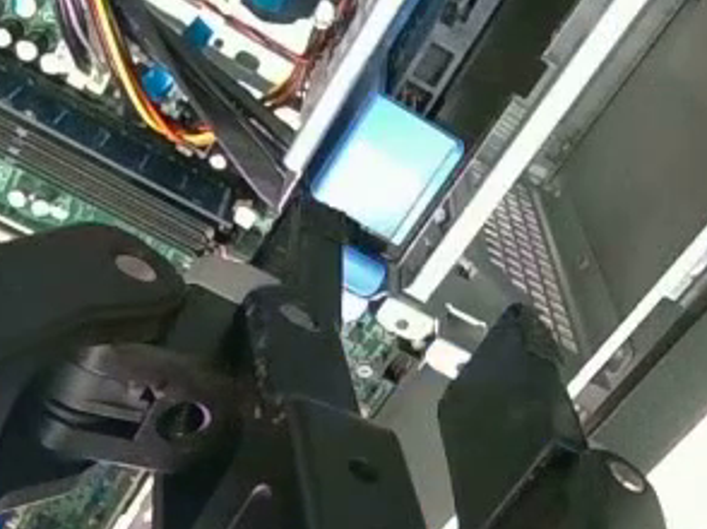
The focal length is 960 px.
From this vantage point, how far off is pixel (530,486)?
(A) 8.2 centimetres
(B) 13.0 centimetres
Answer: B
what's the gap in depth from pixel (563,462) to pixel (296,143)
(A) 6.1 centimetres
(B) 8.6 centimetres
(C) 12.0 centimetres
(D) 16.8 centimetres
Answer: B
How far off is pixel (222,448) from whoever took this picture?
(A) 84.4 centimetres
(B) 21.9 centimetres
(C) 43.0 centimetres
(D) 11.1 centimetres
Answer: D
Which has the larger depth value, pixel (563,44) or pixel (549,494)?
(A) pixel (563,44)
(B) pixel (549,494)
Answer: A
